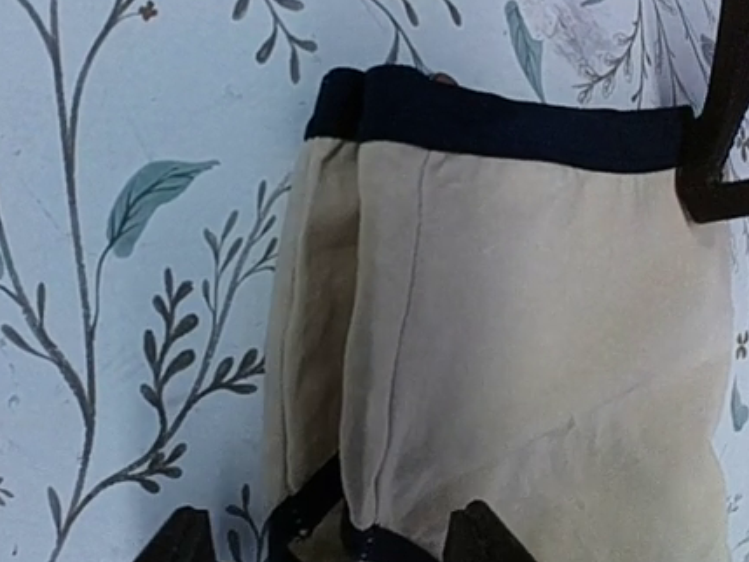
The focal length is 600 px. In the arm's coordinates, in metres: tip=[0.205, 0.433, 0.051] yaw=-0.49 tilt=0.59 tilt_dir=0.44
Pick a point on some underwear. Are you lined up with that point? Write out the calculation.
Underwear: pixel (500, 318)
Going straight down, the gripper lands at: (267, 461)
Gap right in the image ≈ 0.058 m
Gap up in the image ≈ 0.030 m
Image right, in the arm's axes = (cos(yaw), sin(yaw)) = (cos(-0.49), sin(-0.49)) = (0.882, -0.471)
Image up, in the arm's axes = (-sin(yaw), cos(yaw)) = (0.471, 0.882)
Move = gap right × image right + gap up × image up = 0.058 × (0.882, -0.471) + 0.030 × (0.471, 0.882) = (0.065, -0.001) m
New position = tip + move = (0.205, 0.433) + (0.065, -0.001) = (0.270, 0.432) m
Distance to move = √(0.065² + (-0.001)²) = 0.065 m
Lined up (within 0.02 m)? 0.065 ≥ 0.02, so no
